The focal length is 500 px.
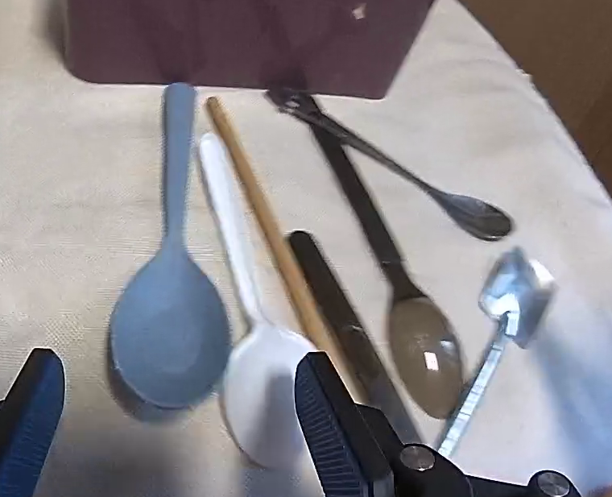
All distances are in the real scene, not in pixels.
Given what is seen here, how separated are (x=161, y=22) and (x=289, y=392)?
0.514 ft

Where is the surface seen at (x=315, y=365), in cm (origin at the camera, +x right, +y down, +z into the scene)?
(0.3, 2.7, 11.5)

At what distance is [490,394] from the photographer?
177 millimetres

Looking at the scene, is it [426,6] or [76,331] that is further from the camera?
[426,6]

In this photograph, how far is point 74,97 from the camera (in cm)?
19.5

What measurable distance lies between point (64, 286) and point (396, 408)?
0.116 m

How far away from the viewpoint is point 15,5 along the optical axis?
0.737 ft

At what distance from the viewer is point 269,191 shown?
199mm

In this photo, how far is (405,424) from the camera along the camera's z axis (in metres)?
0.156

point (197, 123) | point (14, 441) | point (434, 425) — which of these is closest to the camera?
point (14, 441)

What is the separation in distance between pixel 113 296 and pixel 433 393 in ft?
0.378

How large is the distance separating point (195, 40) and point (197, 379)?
14.7cm

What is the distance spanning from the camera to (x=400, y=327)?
18.0cm

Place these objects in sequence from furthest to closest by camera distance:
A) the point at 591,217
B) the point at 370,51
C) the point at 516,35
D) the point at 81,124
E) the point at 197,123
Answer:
1. the point at 516,35
2. the point at 591,217
3. the point at 370,51
4. the point at 197,123
5. the point at 81,124

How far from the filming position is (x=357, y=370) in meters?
0.162

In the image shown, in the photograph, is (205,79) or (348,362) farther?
(205,79)

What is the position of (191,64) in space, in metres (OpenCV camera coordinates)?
(-0.050, -0.085, 0.213)

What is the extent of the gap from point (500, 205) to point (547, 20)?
461 millimetres

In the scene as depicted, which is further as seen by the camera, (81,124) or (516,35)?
(516,35)

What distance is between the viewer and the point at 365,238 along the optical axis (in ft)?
0.656

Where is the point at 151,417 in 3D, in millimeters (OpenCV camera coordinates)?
(-42, 49, 131)

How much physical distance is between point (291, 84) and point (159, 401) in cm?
17.3

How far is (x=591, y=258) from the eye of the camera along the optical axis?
24.7cm
